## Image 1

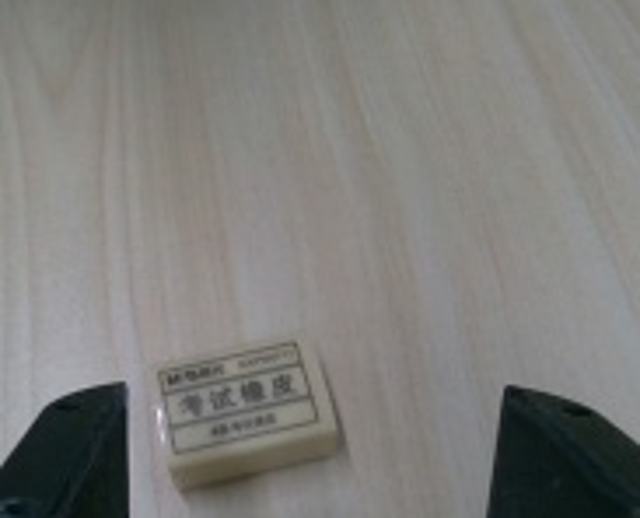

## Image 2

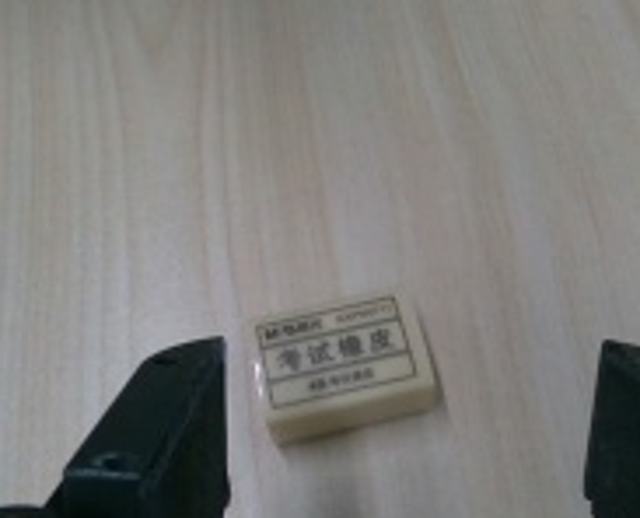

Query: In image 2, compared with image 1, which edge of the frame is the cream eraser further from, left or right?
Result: Left
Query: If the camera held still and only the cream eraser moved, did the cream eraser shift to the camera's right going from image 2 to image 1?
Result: No
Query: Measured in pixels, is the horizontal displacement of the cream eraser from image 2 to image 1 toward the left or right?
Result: Left
